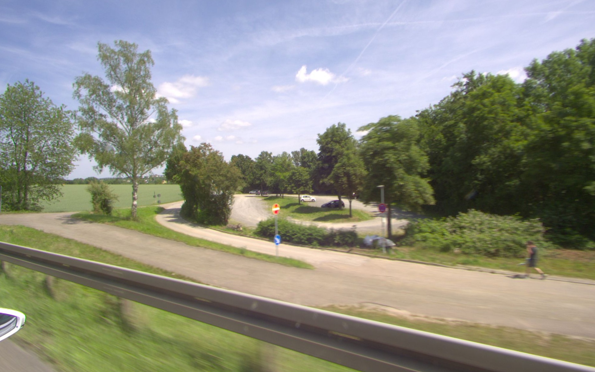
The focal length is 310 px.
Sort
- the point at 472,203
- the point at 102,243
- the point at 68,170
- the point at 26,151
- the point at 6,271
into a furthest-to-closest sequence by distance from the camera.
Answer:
1. the point at 68,170
2. the point at 26,151
3. the point at 472,203
4. the point at 102,243
5. the point at 6,271

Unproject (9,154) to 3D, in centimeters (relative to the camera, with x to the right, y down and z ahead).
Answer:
(-3397, -355, 3708)

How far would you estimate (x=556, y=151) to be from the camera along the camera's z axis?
70.3ft

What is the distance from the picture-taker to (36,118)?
132ft

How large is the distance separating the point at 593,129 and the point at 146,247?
28024mm

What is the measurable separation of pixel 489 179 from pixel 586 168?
8017mm

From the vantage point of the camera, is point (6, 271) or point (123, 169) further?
point (123, 169)

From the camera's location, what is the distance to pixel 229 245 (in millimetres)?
21993

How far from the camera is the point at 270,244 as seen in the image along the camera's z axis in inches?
940

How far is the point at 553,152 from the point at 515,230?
267 inches

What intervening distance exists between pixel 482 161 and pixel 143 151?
2898cm

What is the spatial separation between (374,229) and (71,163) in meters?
38.5

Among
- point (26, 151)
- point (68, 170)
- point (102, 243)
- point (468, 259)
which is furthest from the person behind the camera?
point (68, 170)

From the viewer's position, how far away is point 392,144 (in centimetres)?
1964

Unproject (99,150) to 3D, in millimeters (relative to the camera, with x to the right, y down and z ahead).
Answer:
(-17034, -2880, 27040)

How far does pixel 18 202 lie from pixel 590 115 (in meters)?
56.4

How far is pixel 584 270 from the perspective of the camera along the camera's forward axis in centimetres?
1532

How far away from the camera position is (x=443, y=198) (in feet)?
142

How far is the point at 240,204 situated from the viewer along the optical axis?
66950 millimetres

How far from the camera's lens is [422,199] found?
2078cm

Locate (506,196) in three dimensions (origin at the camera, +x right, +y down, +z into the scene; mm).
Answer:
(17926, 881, 26509)

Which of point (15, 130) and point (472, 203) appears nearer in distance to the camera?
point (472, 203)

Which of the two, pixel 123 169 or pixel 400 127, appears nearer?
pixel 400 127
